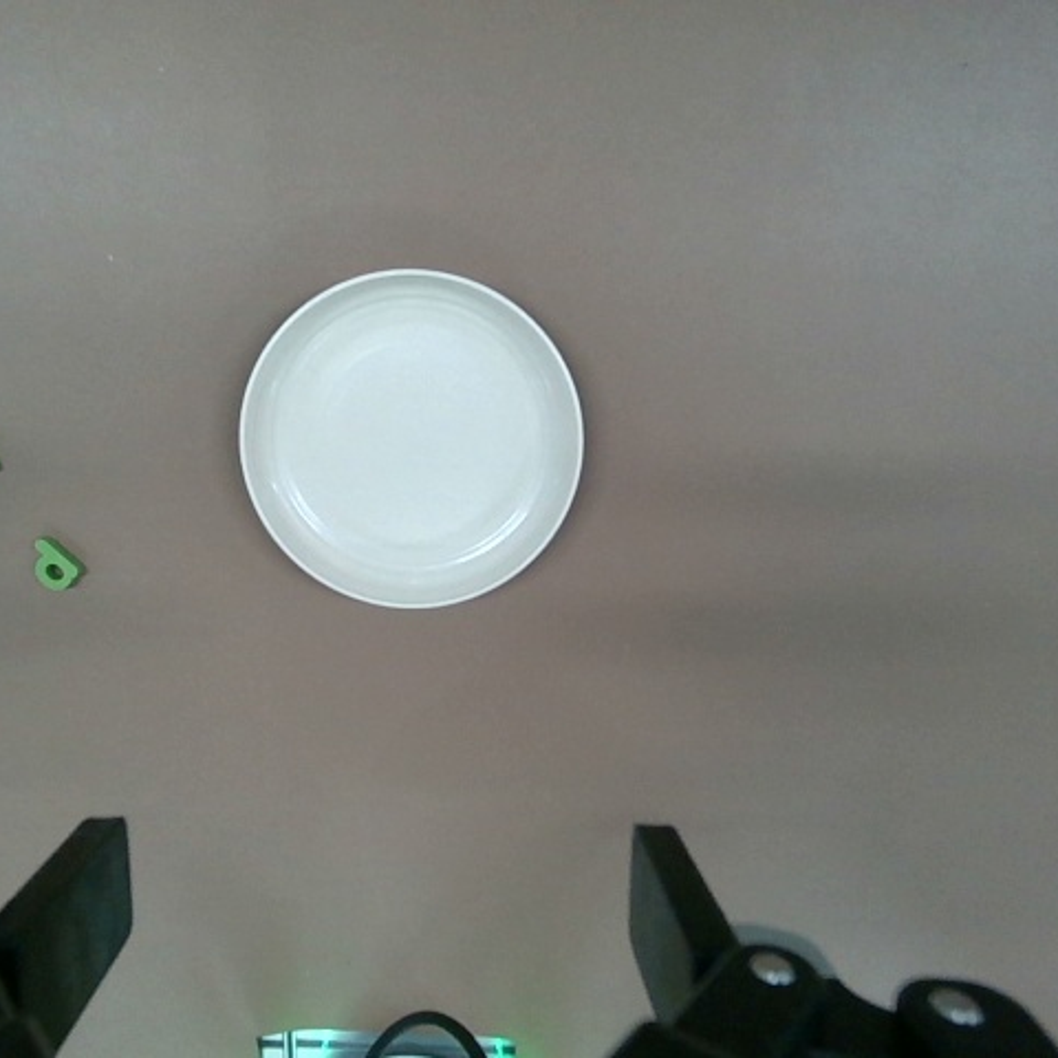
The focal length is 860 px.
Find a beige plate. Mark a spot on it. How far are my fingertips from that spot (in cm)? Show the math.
Where the fingertips would meet: at (387, 843), depth ≈ 16.4 cm
Beige plate: at (411, 437), depth ≈ 51.5 cm
Forward = object depth − fingertip depth = 51.5 − 16.4 = 35.1 cm
Right of the fingertips ≈ -0.9 cm
Down from the fingertips ≈ -11.7 cm
Straight-line distance = √(forward² + right² + down²) = √(35.1² + (-0.9)² + (-11.7)²) = 37.0 cm
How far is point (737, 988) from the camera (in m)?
0.10
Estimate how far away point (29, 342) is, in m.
0.50
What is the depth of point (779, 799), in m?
0.58
